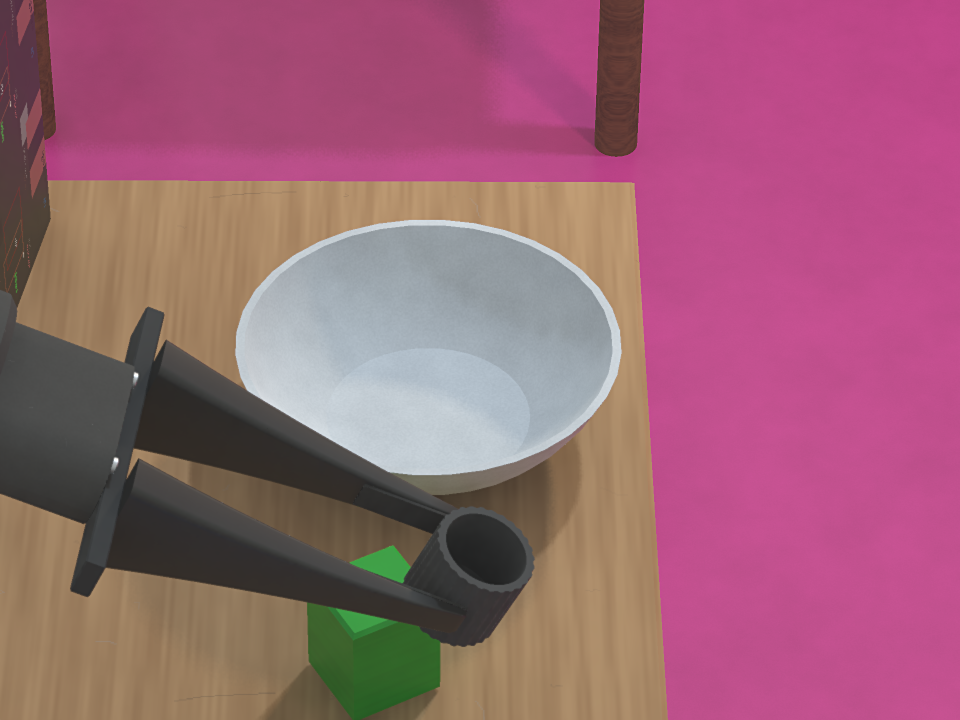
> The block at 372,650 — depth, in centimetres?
120 cm
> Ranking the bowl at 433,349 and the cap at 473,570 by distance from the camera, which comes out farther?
the bowl
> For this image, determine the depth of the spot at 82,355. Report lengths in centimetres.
110 cm
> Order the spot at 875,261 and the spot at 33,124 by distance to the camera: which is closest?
the spot at 33,124
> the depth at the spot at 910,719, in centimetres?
211 cm
